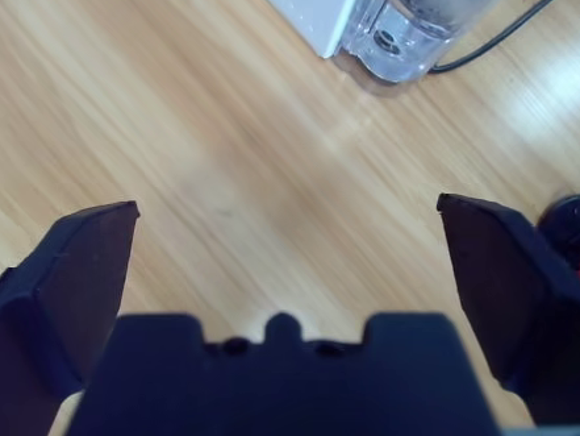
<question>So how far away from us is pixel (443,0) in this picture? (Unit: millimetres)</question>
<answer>232 mm, roughly.</answer>
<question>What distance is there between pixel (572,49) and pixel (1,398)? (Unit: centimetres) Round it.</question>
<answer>Roughly 49 cm.</answer>
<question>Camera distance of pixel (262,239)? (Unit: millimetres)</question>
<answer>311 mm from the camera.</answer>
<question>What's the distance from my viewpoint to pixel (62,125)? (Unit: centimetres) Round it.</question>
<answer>About 30 cm from the camera.</answer>
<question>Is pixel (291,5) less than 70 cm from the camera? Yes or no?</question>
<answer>Yes.</answer>
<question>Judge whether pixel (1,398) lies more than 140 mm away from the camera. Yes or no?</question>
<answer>No.</answer>
